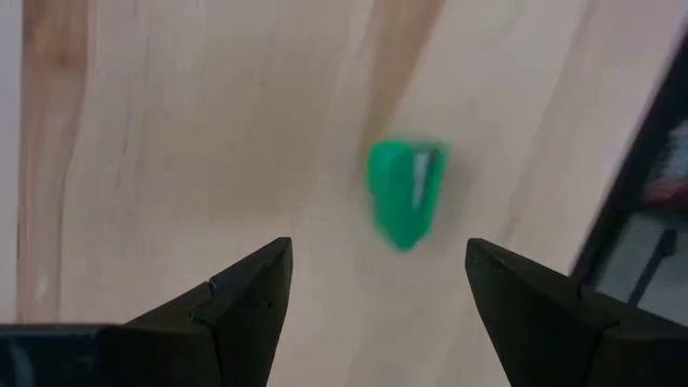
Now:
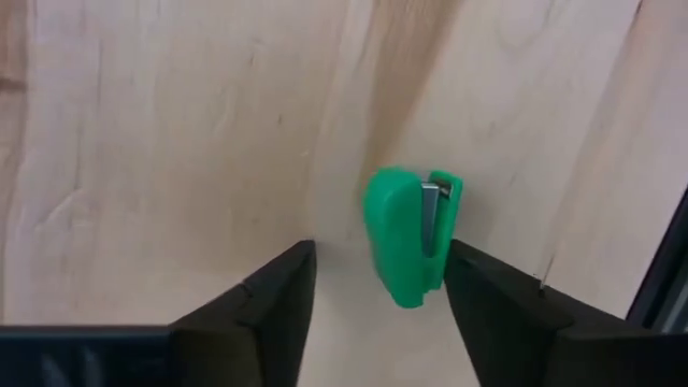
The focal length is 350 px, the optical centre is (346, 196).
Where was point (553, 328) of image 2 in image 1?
on the gripper
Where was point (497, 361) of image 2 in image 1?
on the gripper
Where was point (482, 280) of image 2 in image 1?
on the gripper
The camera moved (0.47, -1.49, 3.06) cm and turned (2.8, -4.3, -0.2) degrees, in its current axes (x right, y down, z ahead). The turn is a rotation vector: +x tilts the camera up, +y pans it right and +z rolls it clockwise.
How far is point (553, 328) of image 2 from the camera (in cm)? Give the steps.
In image 1: it moves with the camera, so can't triangulate
Depth by eye ≈ 5.7 cm
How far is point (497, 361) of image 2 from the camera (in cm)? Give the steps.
In image 1: it moves with the camera, so can't triangulate
Depth by eye ≈ 7.3 cm
